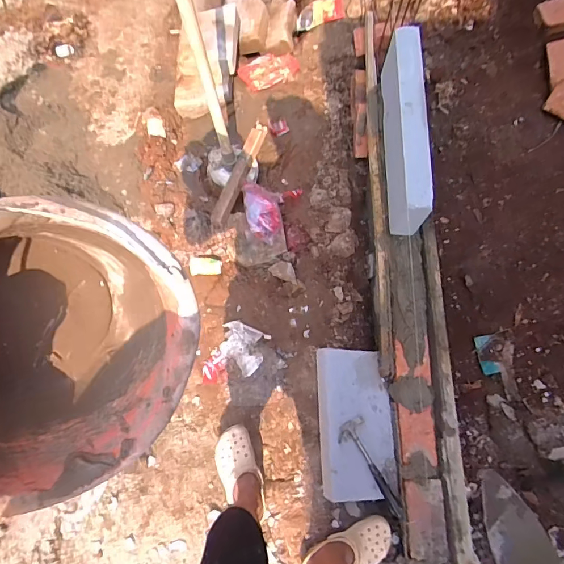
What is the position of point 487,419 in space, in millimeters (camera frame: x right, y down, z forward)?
(606, 404, 1192)

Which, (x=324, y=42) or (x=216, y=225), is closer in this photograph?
(x=216, y=225)

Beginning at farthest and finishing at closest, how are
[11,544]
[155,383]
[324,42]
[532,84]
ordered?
[324,42]
[532,84]
[11,544]
[155,383]

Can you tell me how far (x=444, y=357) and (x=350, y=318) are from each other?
0.973 feet

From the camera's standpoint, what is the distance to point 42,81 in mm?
1428

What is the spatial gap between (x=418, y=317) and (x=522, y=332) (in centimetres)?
28.7

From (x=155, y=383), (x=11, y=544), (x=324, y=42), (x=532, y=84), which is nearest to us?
(x=155, y=383)

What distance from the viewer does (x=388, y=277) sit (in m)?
1.21

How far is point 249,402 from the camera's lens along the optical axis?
49.08 inches

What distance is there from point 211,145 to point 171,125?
0.17 metres

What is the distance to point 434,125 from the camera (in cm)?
141.7

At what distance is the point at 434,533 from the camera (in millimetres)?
1025

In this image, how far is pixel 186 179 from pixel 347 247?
1.994 feet

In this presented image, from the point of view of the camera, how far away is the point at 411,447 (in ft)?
3.56

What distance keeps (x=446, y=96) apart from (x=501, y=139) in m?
0.26

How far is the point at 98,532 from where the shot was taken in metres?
1.11

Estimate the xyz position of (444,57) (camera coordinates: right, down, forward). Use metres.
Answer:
(0.553, -0.764, 1.376)

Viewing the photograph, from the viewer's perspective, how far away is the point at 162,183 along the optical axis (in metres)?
1.37

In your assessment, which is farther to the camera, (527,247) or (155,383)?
(527,247)

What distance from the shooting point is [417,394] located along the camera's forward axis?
1131 millimetres

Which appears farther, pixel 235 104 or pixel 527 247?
pixel 235 104

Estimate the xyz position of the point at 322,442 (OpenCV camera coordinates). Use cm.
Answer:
(11.3, 45.6, 114.6)

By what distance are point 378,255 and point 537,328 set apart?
0.48 m
